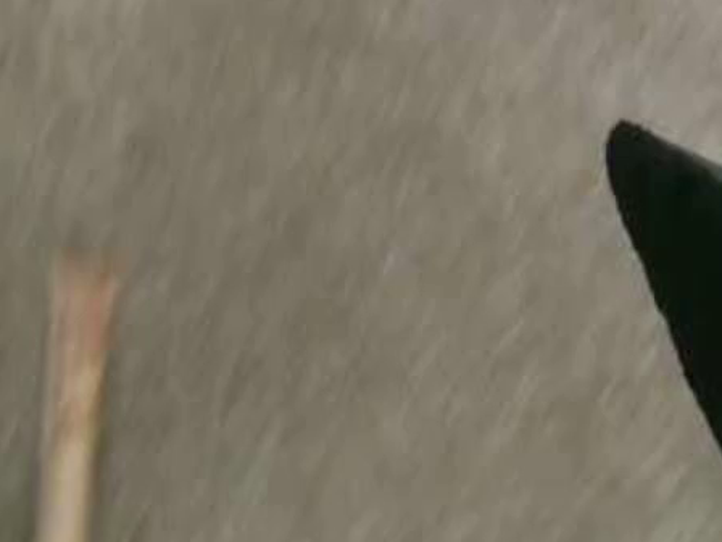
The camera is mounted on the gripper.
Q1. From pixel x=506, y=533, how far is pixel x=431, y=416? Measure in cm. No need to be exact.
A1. About 3 cm, straight-line.

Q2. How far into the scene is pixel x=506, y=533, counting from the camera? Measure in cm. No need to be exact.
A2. About 26 cm.

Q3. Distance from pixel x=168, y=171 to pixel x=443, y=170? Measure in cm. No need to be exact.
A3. Looks like 10 cm.

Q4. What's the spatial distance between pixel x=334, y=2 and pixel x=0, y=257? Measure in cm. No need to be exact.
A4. Roughly 14 cm.

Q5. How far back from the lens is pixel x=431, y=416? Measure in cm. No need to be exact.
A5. 26 cm from the camera.

